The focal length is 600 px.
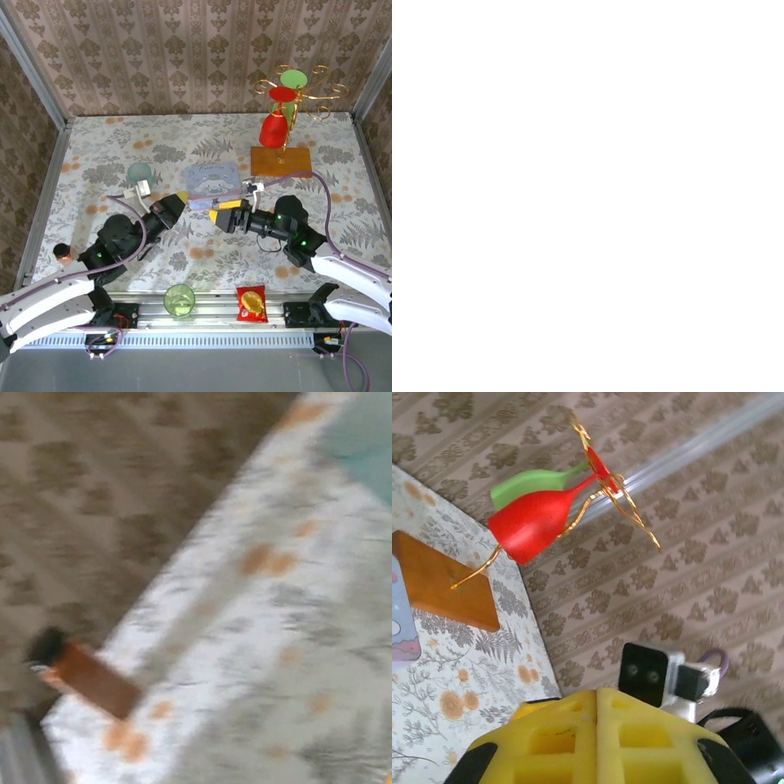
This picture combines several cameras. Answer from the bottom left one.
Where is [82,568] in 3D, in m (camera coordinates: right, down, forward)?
(-0.141, -0.025, 0.734)

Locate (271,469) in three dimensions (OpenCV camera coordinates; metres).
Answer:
(0.080, -0.128, 0.655)

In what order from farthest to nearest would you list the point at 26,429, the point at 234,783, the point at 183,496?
1. the point at 183,496
2. the point at 26,429
3. the point at 234,783

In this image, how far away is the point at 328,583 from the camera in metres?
0.47

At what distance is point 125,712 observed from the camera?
55.4 cm

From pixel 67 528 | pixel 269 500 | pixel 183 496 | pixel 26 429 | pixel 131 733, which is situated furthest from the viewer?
pixel 183 496

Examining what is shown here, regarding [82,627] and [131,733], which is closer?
[131,733]

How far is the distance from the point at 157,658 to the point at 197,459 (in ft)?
0.97

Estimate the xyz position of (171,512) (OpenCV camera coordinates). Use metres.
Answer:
(-0.032, -0.096, 0.767)

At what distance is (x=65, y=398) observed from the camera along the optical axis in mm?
681

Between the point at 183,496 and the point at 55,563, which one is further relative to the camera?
the point at 183,496

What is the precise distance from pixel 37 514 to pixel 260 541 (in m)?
0.28

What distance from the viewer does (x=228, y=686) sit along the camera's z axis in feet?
1.59

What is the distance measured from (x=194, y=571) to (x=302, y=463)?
0.15 metres

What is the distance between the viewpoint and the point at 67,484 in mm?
704

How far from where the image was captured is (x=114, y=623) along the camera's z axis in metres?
0.77

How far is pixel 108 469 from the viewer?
0.72m

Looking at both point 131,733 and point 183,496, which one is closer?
point 131,733

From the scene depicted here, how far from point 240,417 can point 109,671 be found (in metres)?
0.40

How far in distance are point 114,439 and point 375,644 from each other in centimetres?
43.6

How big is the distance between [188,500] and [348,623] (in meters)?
0.39

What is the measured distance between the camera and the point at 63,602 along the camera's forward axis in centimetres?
73.4

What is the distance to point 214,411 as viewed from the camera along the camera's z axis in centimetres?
76.0
